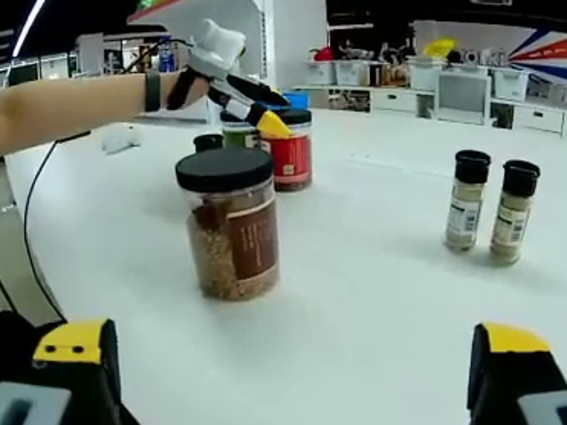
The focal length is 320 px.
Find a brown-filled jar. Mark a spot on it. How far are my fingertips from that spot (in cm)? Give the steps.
Where the fingertips would meet: at (322, 303), depth ~ 12.8 cm
Brown-filled jar: at (230, 225), depth ~ 25.1 cm
Ahead = object depth - fingertip depth = 25.1 - 12.8 = 12.3 cm
Right of the fingertips ~ -6.3 cm
Down from the fingertips ~ -1.3 cm
Straight-line distance = sqrt(ahead**2 + right**2 + down**2) = sqrt(12.3**2 + (-6.3)**2 + (-1.3)**2) = 13.9 cm
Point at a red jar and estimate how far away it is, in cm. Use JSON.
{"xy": [289, 155], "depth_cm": 49.7}
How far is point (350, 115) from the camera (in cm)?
120.9
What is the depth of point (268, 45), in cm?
133.8
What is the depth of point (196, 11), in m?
1.29
